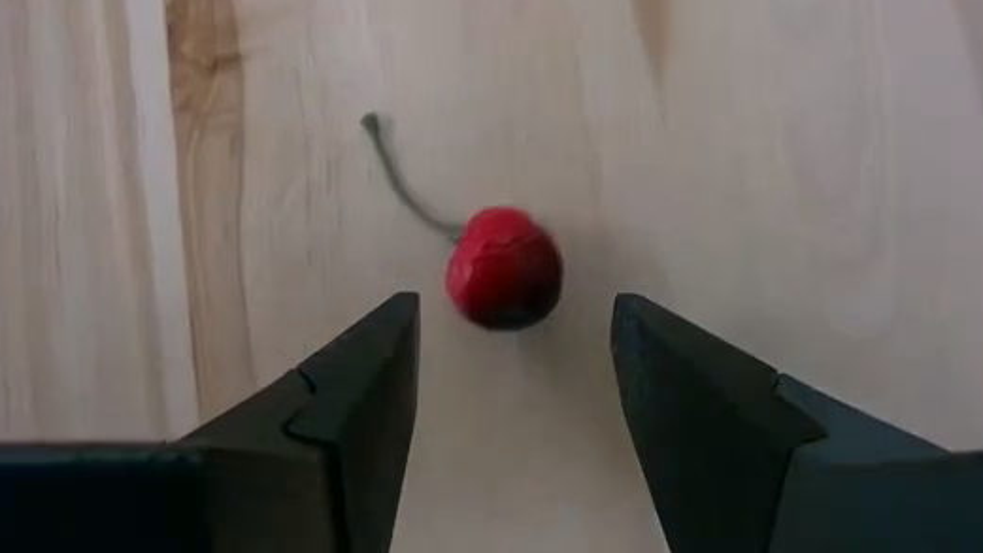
Aligning the claw with the small red cherry at (504, 268) in the gripper's own frame takes 0.004 m left and 0.010 m up.
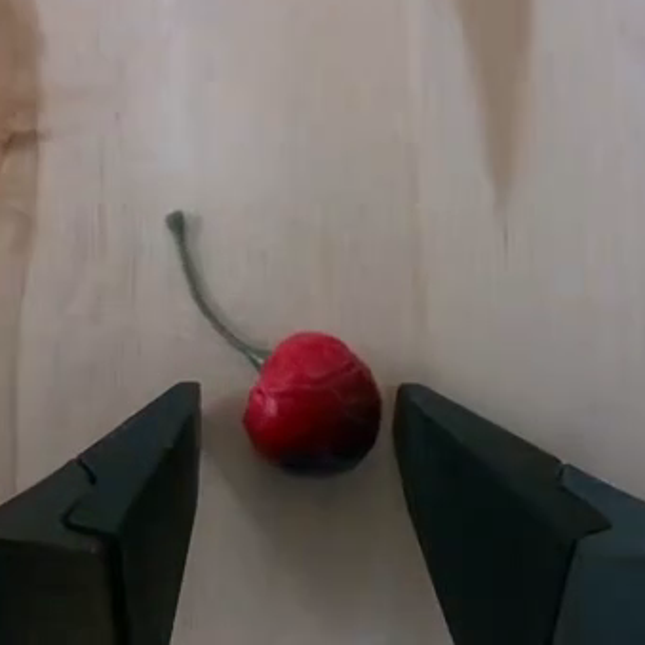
Aligning the claw with the red cherry in the gripper's own frame takes 0.001 m left and 0.007 m up.
